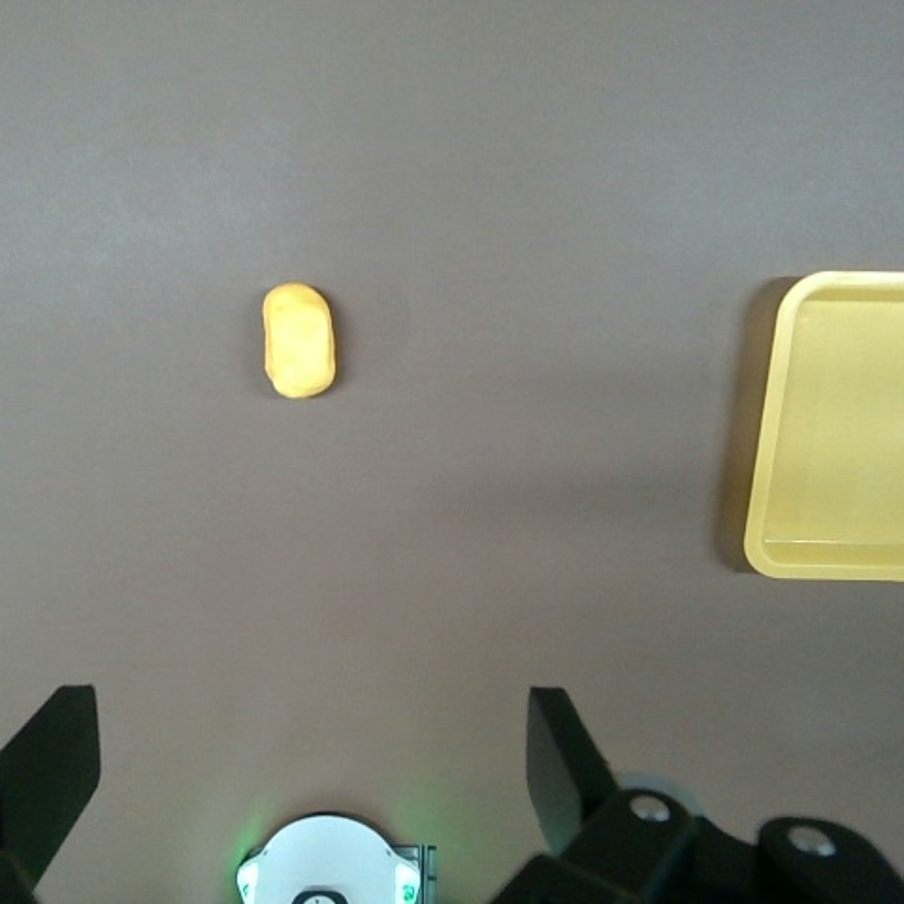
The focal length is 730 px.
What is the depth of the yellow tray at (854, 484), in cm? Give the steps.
True size ≈ 26.0 cm
Edge pixels: (850, 274), (850, 579)
Size in pixels = 579 - 274 = 305 px
Depth = focal length · true size / size in pixels = 730 · 26.0 / 305 = 62.2 cm
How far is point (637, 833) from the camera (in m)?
0.100
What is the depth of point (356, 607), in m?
0.678
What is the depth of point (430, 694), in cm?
69.4
